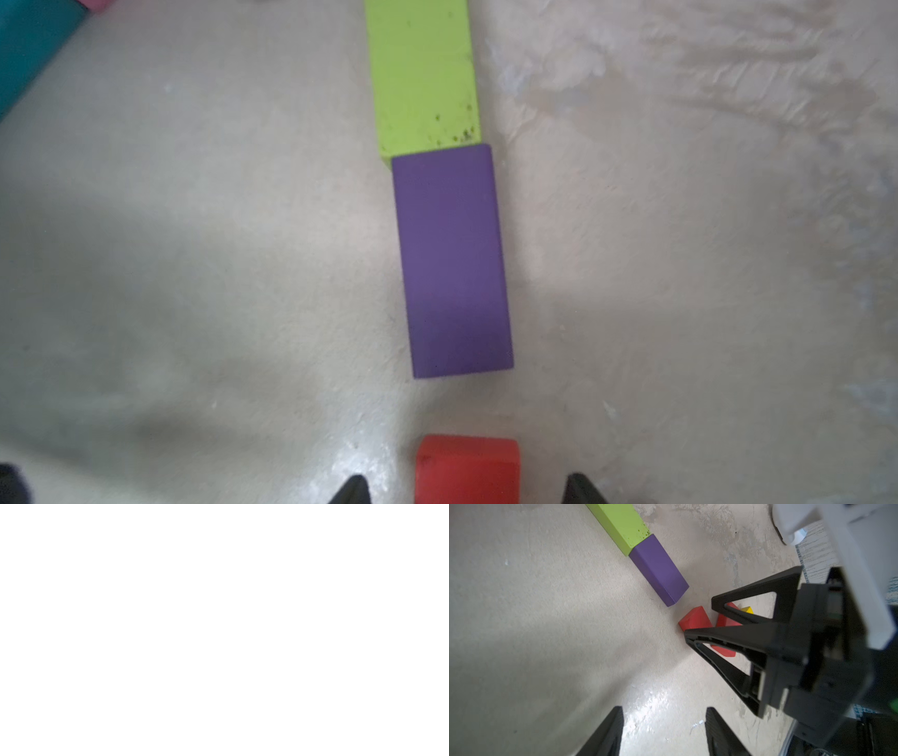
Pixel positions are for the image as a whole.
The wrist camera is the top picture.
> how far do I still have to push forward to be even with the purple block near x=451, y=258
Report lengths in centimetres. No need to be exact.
3cm or so.
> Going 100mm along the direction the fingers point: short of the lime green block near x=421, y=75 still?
no
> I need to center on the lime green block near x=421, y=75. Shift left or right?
Easy: left.
